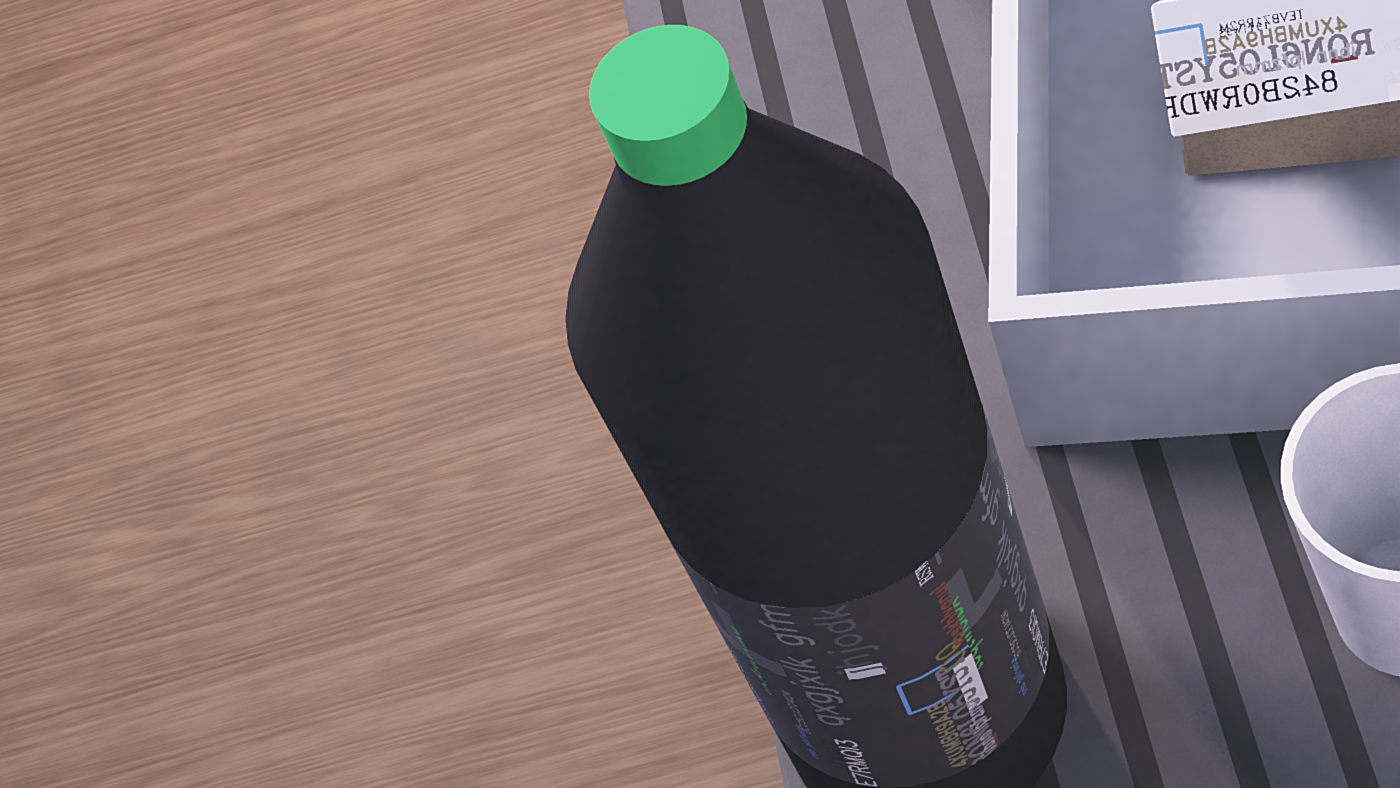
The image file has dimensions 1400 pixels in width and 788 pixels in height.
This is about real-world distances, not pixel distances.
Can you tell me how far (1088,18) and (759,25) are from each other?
0.122 meters

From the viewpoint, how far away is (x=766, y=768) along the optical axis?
57.44 inches

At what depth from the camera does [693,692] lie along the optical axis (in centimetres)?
149.6

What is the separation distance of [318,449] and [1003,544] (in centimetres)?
103.1

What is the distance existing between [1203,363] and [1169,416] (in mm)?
33

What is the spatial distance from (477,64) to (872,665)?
1181 mm

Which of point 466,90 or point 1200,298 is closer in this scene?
point 1200,298

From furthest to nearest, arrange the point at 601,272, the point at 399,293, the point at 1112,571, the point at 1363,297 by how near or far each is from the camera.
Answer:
the point at 399,293
the point at 1112,571
the point at 1363,297
the point at 601,272

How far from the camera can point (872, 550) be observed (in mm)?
621

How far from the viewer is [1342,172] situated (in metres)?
0.848

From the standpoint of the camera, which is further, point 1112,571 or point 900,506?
point 1112,571

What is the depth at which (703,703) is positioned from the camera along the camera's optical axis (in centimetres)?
149.0

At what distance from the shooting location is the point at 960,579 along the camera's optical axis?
656 mm

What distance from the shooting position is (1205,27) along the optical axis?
2.403 feet

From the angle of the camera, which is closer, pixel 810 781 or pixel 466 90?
pixel 810 781

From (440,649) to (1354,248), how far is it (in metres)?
0.835

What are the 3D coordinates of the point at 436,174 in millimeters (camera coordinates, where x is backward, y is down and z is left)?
(-1750, -149, 179)

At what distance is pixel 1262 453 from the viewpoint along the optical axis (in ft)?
2.640

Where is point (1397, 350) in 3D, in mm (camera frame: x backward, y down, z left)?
(-764, -13, -207)

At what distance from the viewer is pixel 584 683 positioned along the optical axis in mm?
1517

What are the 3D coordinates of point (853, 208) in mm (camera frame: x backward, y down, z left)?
(-571, -41, -34)

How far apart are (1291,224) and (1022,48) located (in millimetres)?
106

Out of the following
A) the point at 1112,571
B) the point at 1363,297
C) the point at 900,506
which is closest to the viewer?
the point at 900,506
